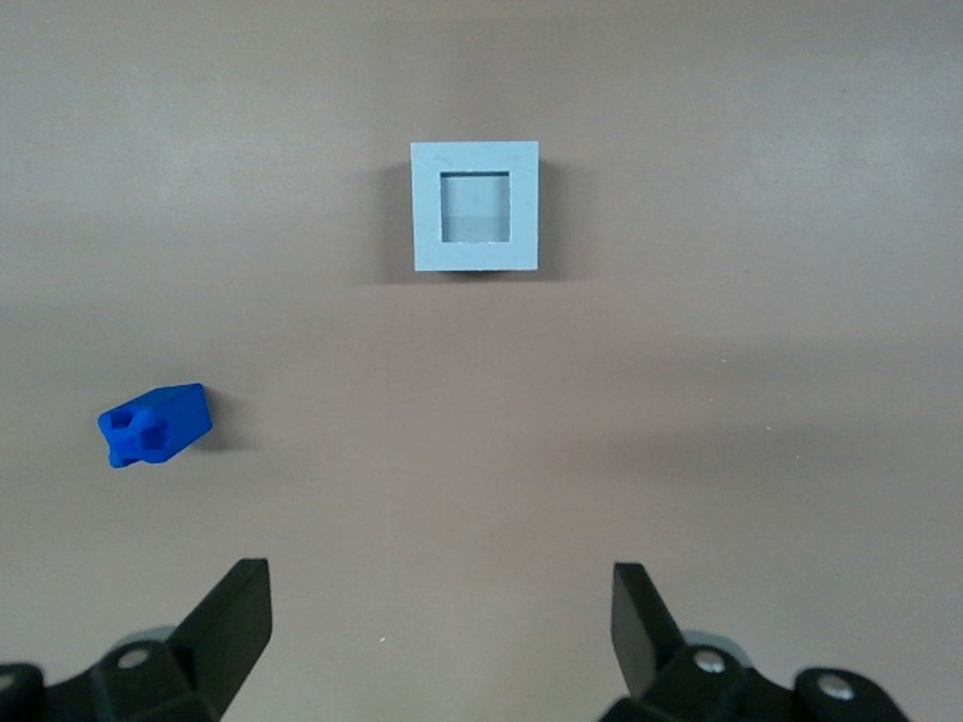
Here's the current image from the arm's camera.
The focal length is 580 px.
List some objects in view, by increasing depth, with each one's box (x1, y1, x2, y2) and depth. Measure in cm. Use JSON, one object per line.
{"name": "blue plastic block", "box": [411, 141, 539, 271], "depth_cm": 42.7}
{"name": "blue plastic block", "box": [98, 384, 212, 468], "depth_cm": 46.2}

